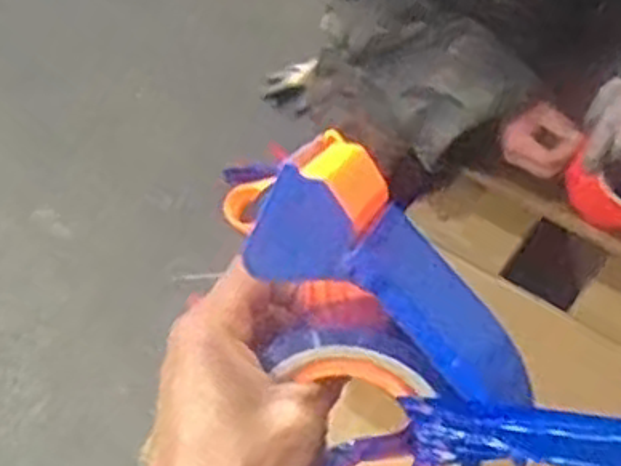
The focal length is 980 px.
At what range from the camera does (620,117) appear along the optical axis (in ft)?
3.35

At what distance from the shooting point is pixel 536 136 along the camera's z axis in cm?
102.0

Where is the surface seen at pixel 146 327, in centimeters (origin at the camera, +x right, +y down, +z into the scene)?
(-24.2, 14.0, 145.2)

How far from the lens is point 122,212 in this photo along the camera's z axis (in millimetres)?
1547

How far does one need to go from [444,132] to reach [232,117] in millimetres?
620

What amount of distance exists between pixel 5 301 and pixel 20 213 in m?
0.16

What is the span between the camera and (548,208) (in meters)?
1.04

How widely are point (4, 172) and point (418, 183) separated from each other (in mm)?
824

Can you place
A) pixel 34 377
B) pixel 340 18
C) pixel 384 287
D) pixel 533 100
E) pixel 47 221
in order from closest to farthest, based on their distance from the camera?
pixel 384 287 < pixel 533 100 < pixel 340 18 < pixel 34 377 < pixel 47 221

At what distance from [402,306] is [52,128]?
138.1cm

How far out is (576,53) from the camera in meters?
1.09

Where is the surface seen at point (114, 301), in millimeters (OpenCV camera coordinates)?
(-292, 103, 1472)

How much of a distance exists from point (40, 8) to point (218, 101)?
38.1 cm

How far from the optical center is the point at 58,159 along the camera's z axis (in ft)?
5.27

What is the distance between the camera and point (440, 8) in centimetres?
104.2

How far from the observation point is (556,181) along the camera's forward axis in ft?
3.39

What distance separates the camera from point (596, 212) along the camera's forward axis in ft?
3.38

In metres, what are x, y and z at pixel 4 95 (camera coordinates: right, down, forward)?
(-0.512, -0.229, 1.678)

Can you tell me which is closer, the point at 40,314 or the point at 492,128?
the point at 492,128

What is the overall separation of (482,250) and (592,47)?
0.25 meters

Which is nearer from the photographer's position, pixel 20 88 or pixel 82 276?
pixel 82 276

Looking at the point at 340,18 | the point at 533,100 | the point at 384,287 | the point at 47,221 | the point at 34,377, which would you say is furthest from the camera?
the point at 47,221

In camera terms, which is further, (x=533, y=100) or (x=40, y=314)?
(x=40, y=314)
